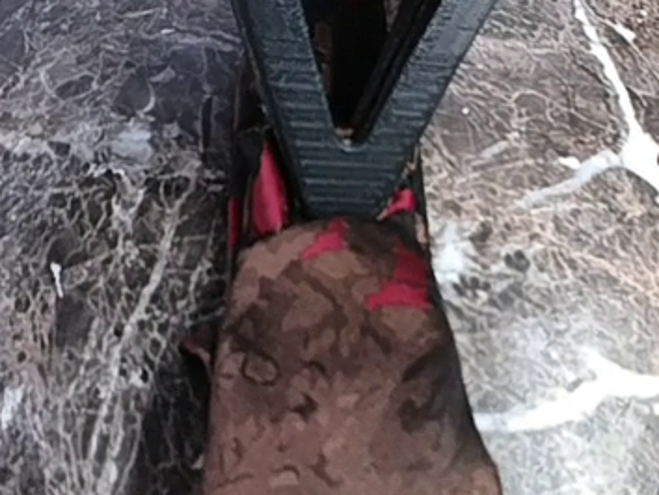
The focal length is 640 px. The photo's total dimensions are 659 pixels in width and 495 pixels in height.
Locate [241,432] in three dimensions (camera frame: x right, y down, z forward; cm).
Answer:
(-1.3, 2.6, 8.7)

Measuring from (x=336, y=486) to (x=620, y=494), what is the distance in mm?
64

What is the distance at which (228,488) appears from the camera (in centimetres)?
8.2

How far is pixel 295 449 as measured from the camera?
0.280ft

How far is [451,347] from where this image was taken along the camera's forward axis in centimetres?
9.7

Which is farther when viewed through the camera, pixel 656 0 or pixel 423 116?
pixel 656 0

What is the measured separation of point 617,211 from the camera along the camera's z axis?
147 millimetres

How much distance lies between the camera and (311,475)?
0.272 feet

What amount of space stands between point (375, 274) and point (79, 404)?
62mm

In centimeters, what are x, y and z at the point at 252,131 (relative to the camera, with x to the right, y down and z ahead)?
(-1.6, -2.4, 12.9)

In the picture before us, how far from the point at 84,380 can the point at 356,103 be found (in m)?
0.076

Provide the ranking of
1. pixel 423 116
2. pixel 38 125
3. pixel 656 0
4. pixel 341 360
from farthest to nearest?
pixel 656 0
pixel 38 125
pixel 423 116
pixel 341 360

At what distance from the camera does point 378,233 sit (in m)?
0.109

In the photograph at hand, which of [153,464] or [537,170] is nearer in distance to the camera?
[153,464]

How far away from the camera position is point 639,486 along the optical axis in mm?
110

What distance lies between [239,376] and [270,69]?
5.2cm

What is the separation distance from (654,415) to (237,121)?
4.55 inches

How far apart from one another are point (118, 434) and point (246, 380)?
0.121ft

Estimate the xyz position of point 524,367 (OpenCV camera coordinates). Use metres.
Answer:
(0.039, 0.024, 0.124)

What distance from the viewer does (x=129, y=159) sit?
0.480 ft

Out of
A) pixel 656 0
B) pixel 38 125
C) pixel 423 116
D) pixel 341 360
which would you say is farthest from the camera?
pixel 656 0

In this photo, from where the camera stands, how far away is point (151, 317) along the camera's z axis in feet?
0.410
